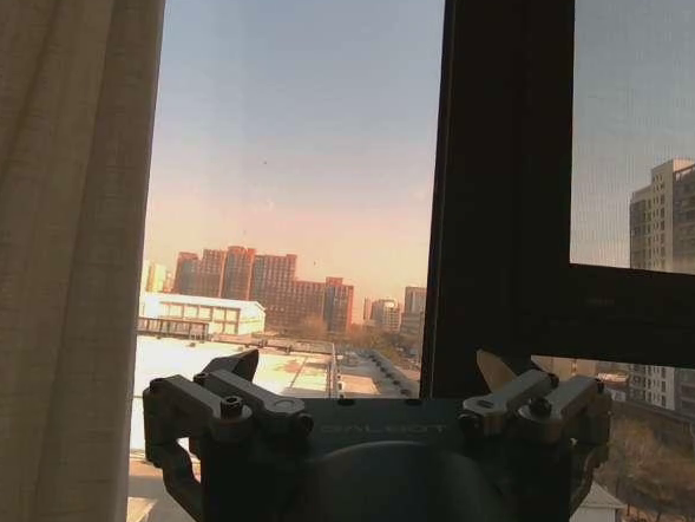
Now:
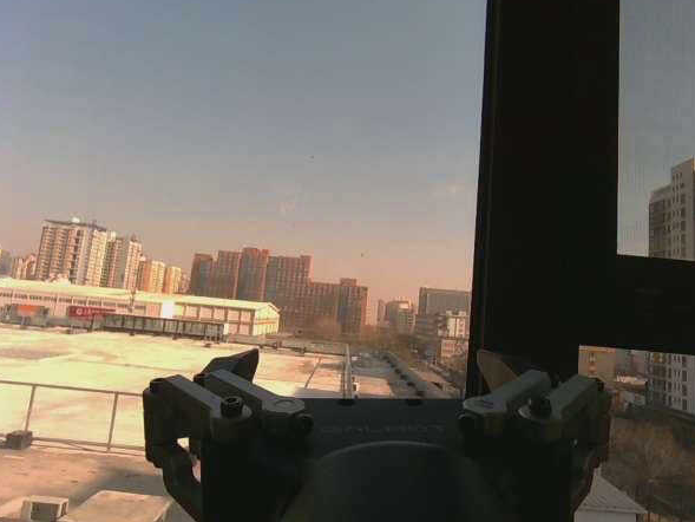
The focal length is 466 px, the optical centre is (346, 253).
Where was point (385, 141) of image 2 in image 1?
[369, 140]
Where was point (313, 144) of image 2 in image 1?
[297, 144]
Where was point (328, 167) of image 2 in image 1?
[313, 166]
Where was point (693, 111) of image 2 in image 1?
[674, 113]
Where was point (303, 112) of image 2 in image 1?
[288, 112]
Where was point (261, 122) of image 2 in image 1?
[245, 121]
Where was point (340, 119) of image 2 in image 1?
[324, 119]
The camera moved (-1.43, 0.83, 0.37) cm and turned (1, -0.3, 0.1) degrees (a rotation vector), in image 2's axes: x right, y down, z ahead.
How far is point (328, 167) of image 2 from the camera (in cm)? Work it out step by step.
Same point in image 1: (313, 166)
Lens distortion: small
With the camera's turn undone = (313, 166) rotated by (-1, 0.3, -0.1) degrees = (315, 174)
Parallax in x = 315 - 328 = -13 px
Pixels from centre = 315 - 346 = -31 px
Depth = (focal length · move right - pixels from centre · move ahead) / parallax = (466 · (-1.43) - (-31) · 0.37) / (-13) = (-666.38 - (-11.47)) / (-13) = -654.91 / (-13) = 50.4 cm
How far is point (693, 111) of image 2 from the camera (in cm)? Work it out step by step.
Same point in image 1: (674, 113)
Lens distortion: small
With the camera's turn undone = (674, 113) rotated by (-1, 0.3, -0.1) degrees = (676, 121)
Parallax in x = 676 - 693 = -17 px
Pixels from centre = 676 - 346 = 330 px
Depth = (focal length · move right - pixels from centre · move ahead) / parallax = (466 · (-1.43) - 330 · 0.37) / (-17) = (-666.38 - 122.1) / (-17) = -788.48 / (-17) = 46.4 cm
